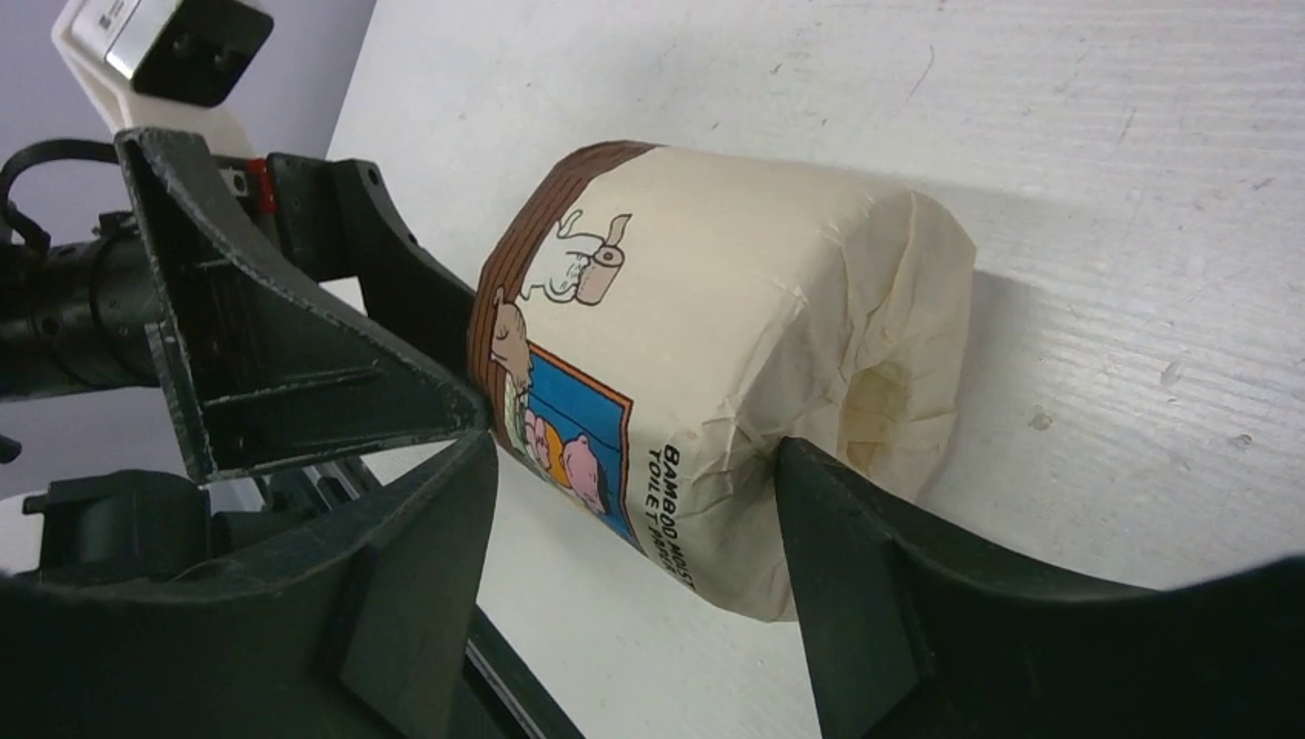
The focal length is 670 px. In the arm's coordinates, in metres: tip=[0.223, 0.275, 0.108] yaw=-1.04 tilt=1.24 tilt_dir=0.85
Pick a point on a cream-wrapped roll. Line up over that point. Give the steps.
Cream-wrapped roll: pixel (722, 299)
Where the gripper would land: (634, 450)
Error right in the picture ≈ 0.024 m
Error up in the picture ≈ 0.031 m
Picture right, in the arm's axes = (cos(yaw), sin(yaw)) = (cos(-1.04), sin(-1.04)) = (0.506, -0.862)
Picture up, in the arm's axes = (-sin(yaw), cos(yaw)) = (0.862, 0.506)
Move = error right * picture right + error up * picture up = 0.024 * (0.506, -0.862) + 0.031 * (0.862, 0.506) = (0.039, -0.005) m
New position = tip + move = (0.223, 0.275) + (0.039, -0.005) = (0.262, 0.270) m
Length of the move = sqrt(0.039^2 + (-0.005)^2) = 0.039 m
Lined up already (within 0.02 m)? 0.039 >= 0.02, so no
